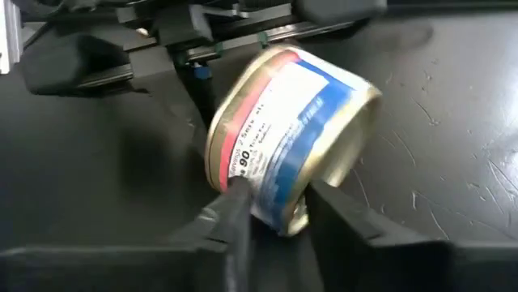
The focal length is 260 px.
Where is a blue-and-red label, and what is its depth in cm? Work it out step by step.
Location: (282, 122)
Opposite edges: (238, 109), (311, 150)
Apparent size = √((311 - 238)² + (150 - 109)²) = 84 px
Real size ≈ 3.5 cm
Depth = focal length · real size / apparent size = 260 · 3.5 / 84 = 10.8 cm
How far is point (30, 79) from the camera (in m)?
0.134
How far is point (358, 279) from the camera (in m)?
0.064
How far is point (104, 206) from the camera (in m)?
0.160
